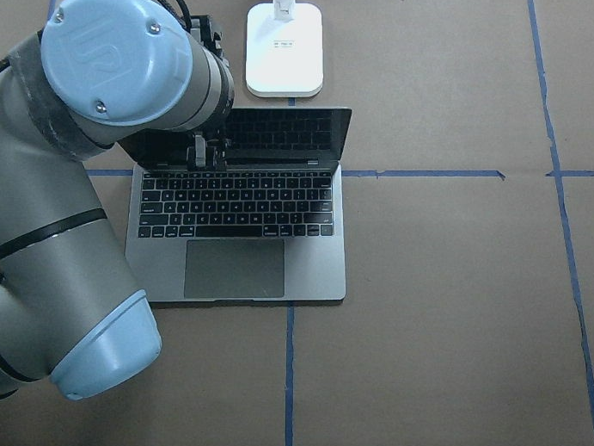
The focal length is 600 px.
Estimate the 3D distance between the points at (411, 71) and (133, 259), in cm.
52.3
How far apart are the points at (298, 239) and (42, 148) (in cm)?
50.7
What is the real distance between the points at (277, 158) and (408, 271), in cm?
25.5
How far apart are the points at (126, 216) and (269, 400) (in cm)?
33.2
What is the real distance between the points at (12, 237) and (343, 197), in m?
0.570
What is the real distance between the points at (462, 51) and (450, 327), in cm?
45.9
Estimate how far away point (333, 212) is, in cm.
86.5
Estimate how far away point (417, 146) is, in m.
0.918
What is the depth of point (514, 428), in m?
0.770
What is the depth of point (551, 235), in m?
0.863
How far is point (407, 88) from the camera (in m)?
0.950
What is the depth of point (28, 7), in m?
0.999
